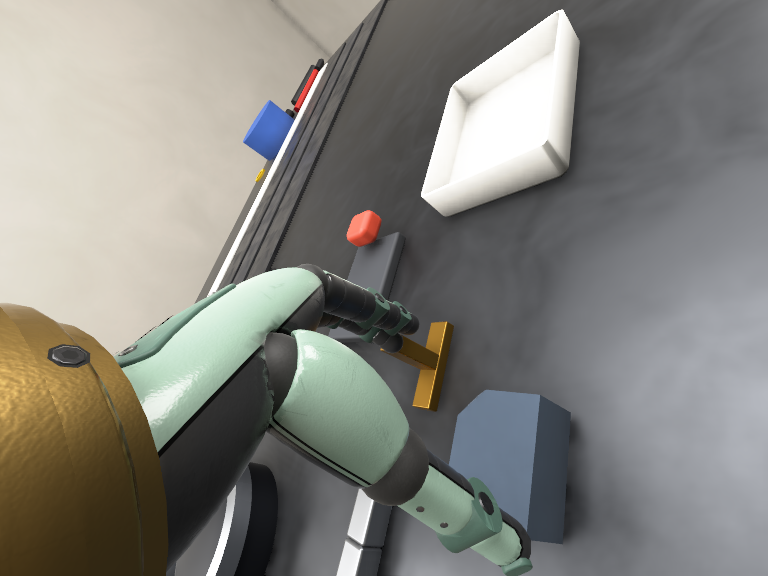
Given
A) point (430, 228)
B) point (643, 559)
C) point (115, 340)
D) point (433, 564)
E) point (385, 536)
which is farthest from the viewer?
point (115, 340)

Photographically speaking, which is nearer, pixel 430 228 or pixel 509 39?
pixel 430 228

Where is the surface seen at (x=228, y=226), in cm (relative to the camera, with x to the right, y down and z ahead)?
(-71.6, -28.3, 165.7)

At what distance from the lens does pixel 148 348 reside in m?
0.062

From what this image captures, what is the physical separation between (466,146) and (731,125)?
6.97 inches

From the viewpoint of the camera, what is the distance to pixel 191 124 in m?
1.610

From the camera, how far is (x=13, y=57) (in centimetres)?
125.4

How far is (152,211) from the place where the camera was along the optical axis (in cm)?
146.6

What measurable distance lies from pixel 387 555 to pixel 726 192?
23.7 centimetres

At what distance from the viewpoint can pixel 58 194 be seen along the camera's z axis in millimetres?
1284

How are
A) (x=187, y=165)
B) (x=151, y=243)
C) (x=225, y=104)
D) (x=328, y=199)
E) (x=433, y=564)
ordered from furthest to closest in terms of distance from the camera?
1. (x=225, y=104)
2. (x=187, y=165)
3. (x=151, y=243)
4. (x=328, y=199)
5. (x=433, y=564)

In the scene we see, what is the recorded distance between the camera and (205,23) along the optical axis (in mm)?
1711

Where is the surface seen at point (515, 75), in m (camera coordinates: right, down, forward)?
(0.110, -0.177, 0.300)

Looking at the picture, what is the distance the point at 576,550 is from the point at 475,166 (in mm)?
248

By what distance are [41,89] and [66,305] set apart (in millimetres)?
784

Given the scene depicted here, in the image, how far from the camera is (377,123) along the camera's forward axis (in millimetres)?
518

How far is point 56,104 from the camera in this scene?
131.3 cm

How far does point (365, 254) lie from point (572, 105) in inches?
7.71

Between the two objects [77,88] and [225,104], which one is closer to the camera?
[77,88]

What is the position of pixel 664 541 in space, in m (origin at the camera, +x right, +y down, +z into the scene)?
(0.093, 0.084, 0.120)

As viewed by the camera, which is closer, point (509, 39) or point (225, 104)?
point (509, 39)

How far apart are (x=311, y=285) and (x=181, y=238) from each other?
1.659 meters

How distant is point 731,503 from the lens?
0.113 metres
